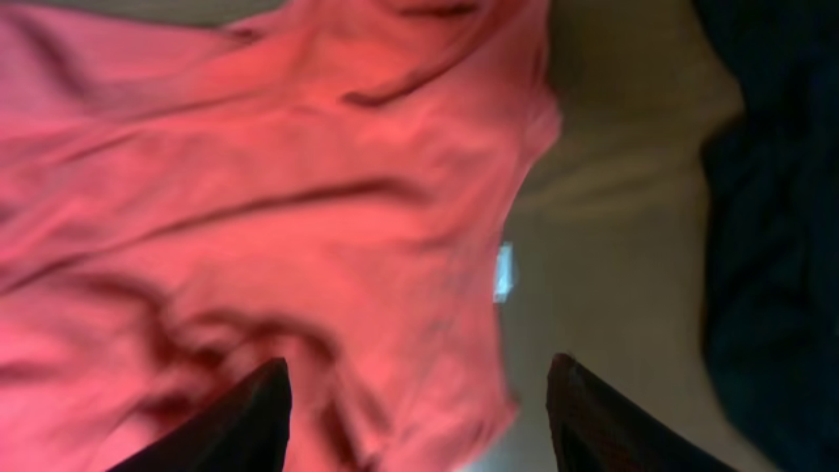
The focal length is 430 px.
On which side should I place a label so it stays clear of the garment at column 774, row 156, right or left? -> left
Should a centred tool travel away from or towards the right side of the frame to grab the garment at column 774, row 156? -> towards
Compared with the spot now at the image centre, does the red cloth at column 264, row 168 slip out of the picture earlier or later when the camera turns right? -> earlier
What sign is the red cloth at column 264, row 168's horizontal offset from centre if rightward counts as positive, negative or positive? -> negative
